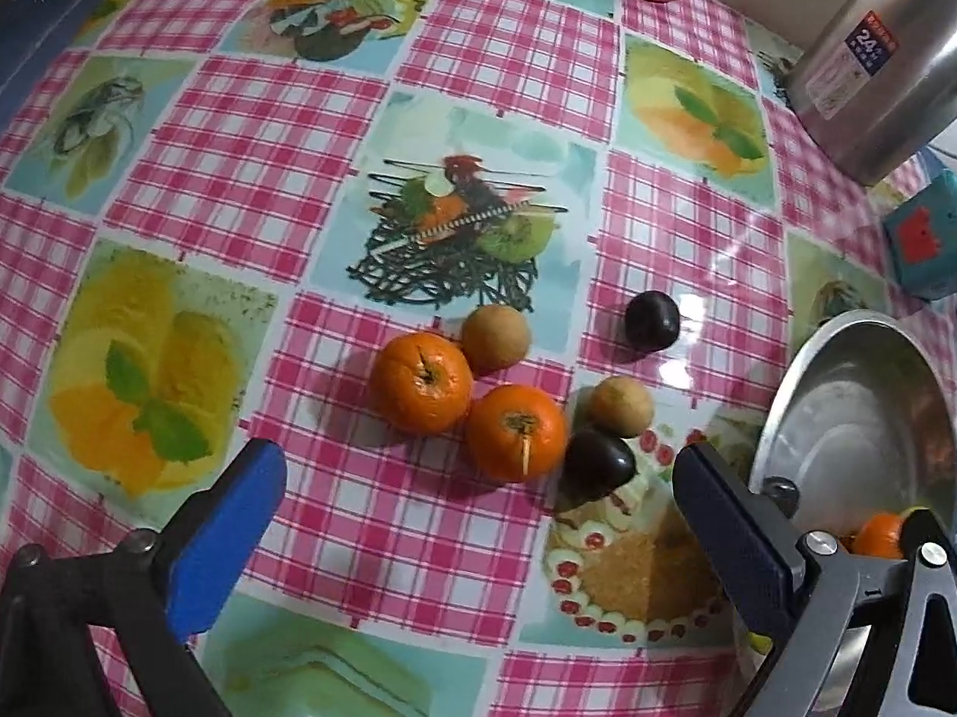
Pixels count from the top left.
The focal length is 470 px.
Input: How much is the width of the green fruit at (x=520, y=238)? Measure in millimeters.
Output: 22 millimeters
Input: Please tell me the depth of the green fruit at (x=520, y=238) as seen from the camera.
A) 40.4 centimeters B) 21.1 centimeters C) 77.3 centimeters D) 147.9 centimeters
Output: B
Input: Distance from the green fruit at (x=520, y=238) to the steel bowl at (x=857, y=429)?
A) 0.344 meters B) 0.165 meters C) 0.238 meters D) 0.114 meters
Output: C
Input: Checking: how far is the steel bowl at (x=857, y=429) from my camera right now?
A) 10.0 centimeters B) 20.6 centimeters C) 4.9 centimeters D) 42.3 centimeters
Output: B
